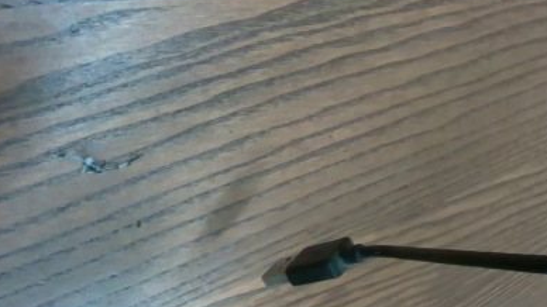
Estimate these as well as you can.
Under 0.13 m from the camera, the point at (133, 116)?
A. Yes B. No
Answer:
B. No
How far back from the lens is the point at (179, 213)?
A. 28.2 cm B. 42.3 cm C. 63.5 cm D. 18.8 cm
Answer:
D. 18.8 cm
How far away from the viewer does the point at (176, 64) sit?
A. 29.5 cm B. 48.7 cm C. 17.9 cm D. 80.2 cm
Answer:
C. 17.9 cm
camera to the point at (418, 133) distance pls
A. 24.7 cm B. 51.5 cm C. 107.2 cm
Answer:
A. 24.7 cm
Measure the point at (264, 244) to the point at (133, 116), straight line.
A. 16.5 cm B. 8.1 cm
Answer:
B. 8.1 cm
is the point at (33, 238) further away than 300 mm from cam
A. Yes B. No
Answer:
B. No
